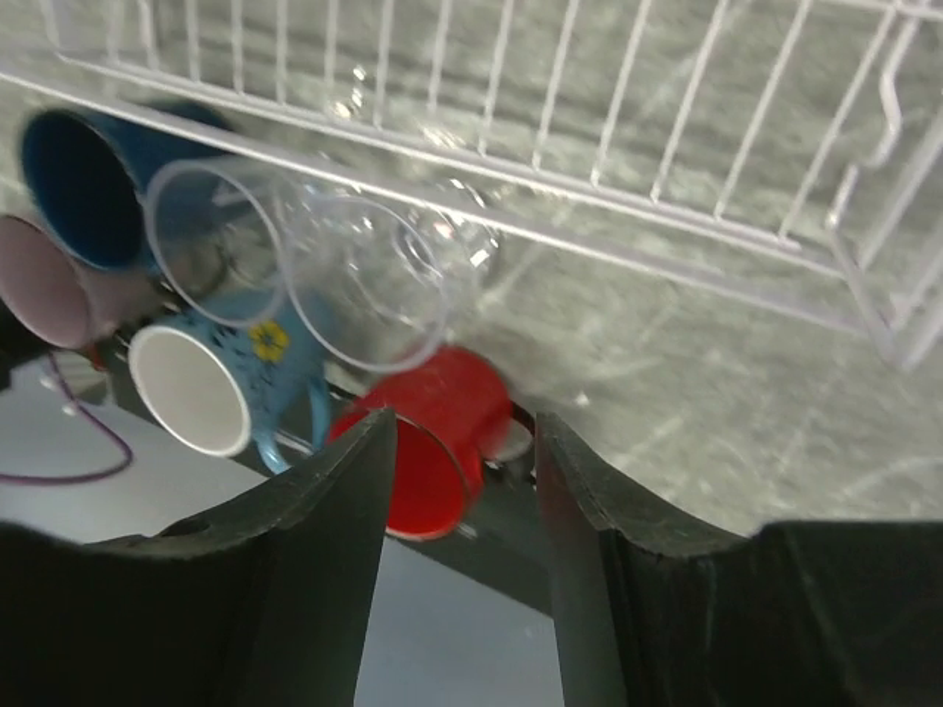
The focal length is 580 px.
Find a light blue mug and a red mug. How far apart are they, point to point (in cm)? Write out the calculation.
Light blue mug: pixel (198, 357), depth ≈ 32.8 cm
Red mug: pixel (453, 405), depth ≈ 31.4 cm
Gap in the image plane ≈ 14.8 cm
Depth gap = 32.8 - 31.4 = 1.4 cm
Distance = sqrt(gap in the image plane^2 + depth gap^2) = sqrt(14.8^2 + 1.4^2) = 14.9 cm
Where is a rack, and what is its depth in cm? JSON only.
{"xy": [836, 114], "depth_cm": 24.0}
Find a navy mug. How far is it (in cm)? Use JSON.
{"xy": [90, 162], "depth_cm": 33.5}
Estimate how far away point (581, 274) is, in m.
0.314
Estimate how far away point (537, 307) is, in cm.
33.2
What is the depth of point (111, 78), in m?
0.371
